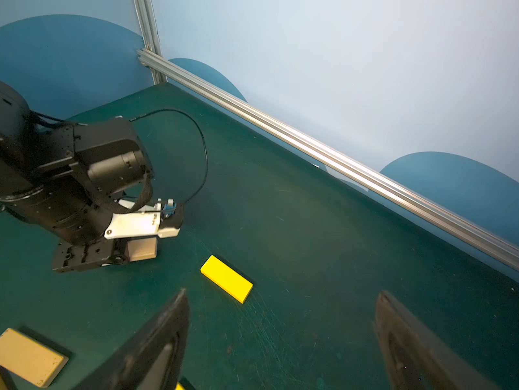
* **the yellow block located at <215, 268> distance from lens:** 39.4cm
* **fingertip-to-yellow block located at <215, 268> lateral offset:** Left by 11.6cm
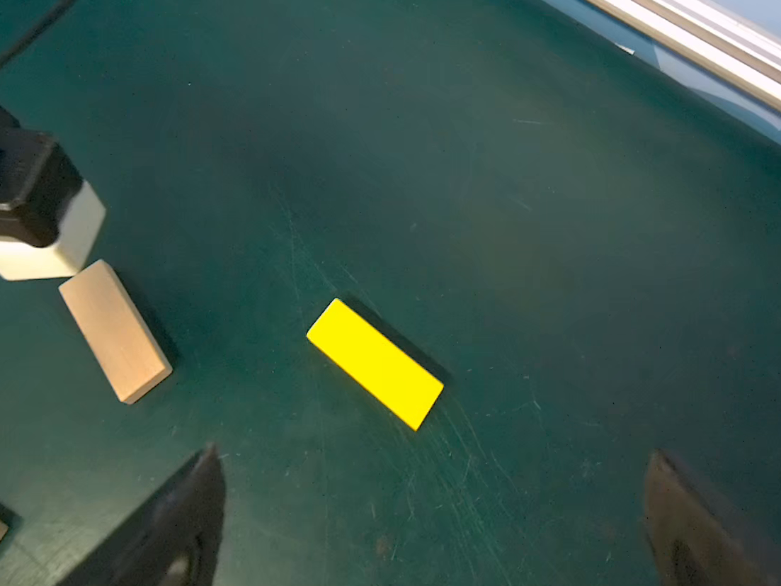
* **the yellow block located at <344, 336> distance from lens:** 31.9cm
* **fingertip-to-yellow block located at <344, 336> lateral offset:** Left by 5.6cm
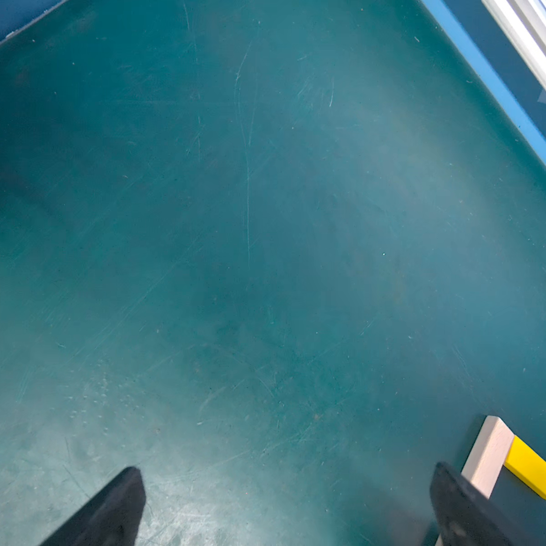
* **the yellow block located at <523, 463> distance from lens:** 31.5cm
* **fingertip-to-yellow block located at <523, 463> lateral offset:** Right by 24.5cm
